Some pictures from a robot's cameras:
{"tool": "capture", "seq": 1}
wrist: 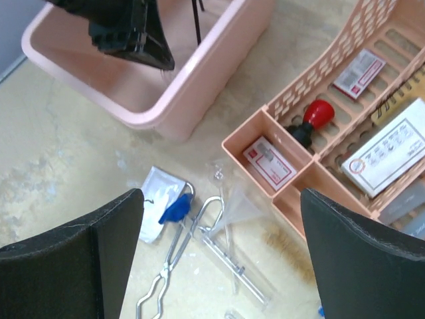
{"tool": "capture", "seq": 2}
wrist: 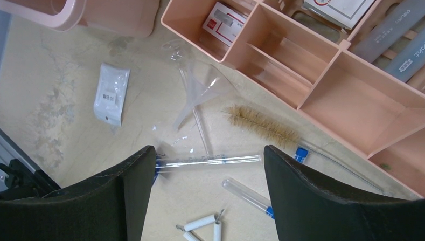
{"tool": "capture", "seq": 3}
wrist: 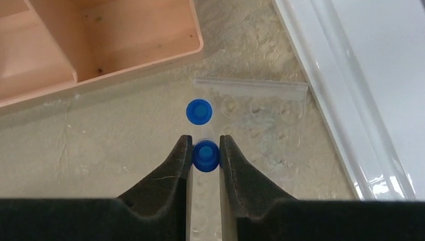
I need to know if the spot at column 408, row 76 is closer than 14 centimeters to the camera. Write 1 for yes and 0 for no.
0

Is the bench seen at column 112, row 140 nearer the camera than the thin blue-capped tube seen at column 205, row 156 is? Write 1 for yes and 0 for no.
0

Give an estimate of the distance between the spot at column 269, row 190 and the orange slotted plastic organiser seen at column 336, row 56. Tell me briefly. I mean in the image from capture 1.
About 19.2 centimeters apart.

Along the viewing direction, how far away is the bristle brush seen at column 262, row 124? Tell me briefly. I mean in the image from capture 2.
Roughly 29.8 centimeters from the viewpoint.

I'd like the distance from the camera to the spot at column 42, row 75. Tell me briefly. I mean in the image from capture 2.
45.7 centimeters from the camera.

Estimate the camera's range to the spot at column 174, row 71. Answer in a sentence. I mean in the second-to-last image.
The camera is 34.1 centimeters from the spot at column 174, row 71.

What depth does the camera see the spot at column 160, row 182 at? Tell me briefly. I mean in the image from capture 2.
About 36.4 centimeters.

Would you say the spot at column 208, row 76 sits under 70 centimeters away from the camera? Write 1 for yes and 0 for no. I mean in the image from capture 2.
1

